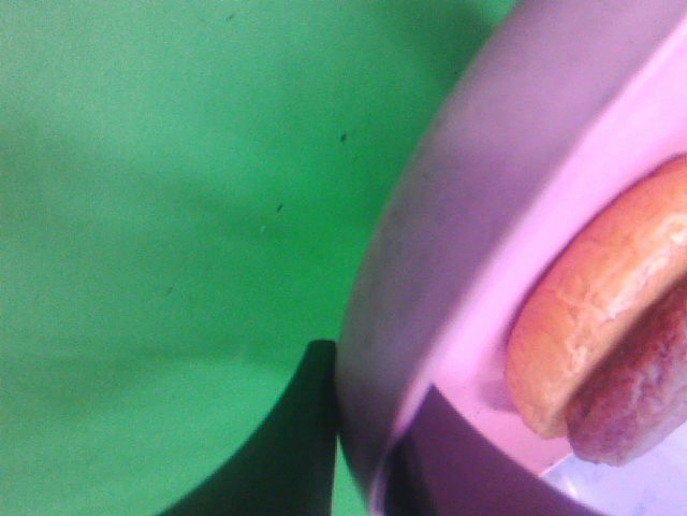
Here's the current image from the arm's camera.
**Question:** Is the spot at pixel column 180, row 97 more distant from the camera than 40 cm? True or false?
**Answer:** false

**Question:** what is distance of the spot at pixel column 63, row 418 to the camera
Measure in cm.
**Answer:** 22.3 cm

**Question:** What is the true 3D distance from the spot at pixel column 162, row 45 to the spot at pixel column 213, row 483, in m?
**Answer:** 0.158 m

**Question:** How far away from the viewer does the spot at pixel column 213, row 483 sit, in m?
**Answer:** 0.067 m

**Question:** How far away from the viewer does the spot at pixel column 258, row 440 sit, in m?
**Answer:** 0.079 m

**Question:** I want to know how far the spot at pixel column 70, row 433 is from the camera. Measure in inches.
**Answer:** 8.9 in

